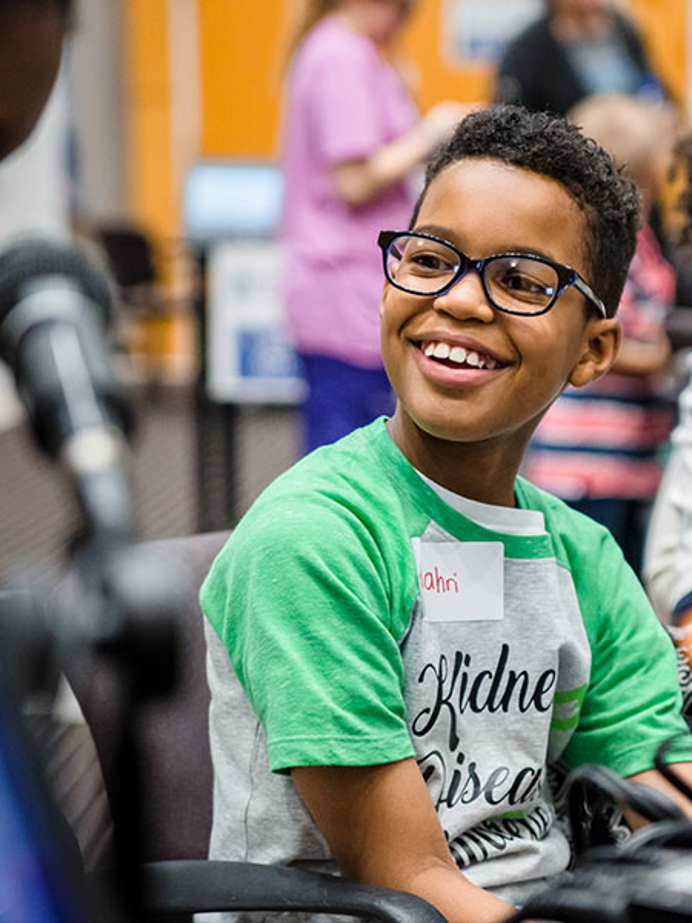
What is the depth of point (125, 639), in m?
1.196
